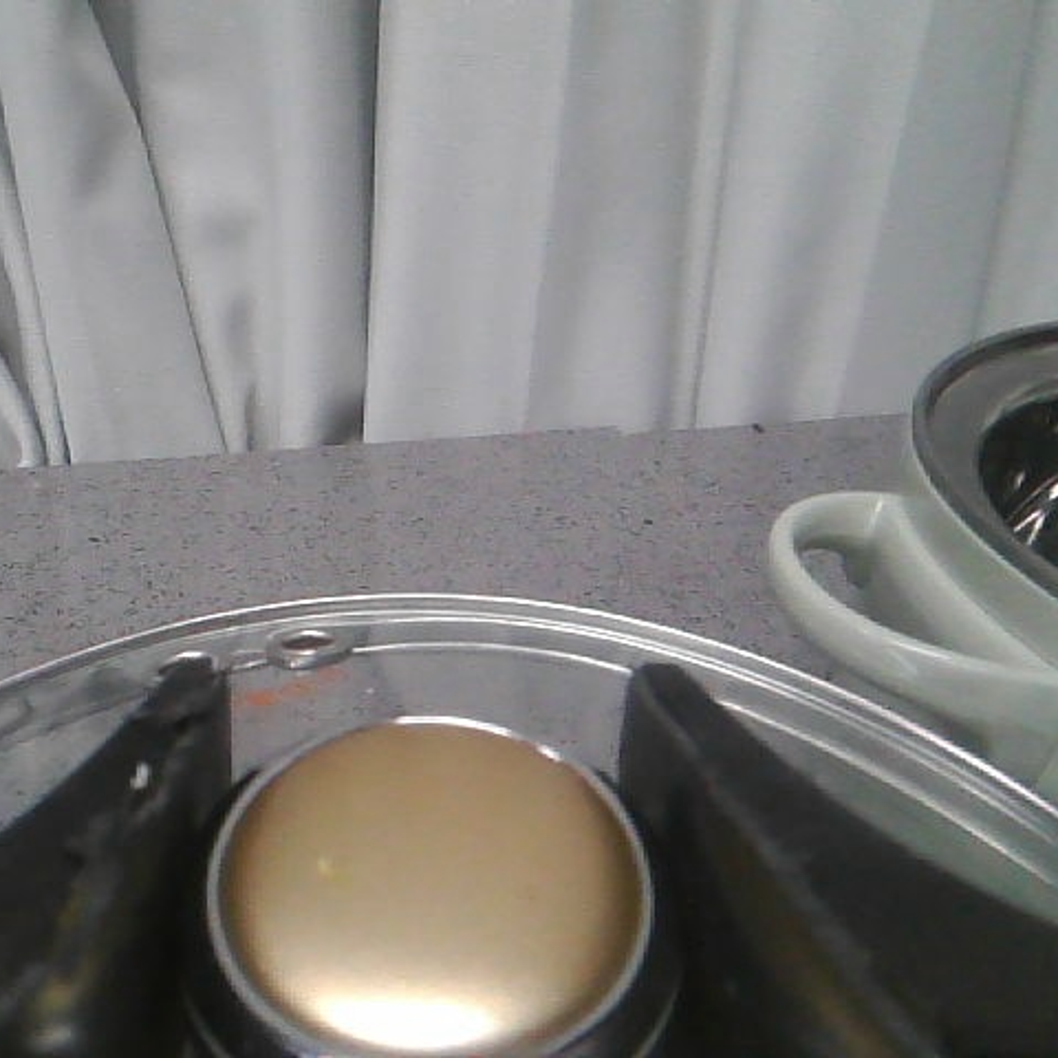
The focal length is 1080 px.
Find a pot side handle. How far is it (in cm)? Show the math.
Pixel: (964, 666)
Edge pixels: (794, 505), (1041, 768)
Apparent size = sqrt((1041 - 794)^2 + (768 - 505)^2) = 361 px
Physical size ≈ 7.2 cm
Depth = focal length * physical size / apparent size = 1080 * 7.2 / 361 = 21.5 cm
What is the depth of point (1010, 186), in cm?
56.9
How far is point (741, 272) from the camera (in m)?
0.56
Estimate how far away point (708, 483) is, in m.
0.54
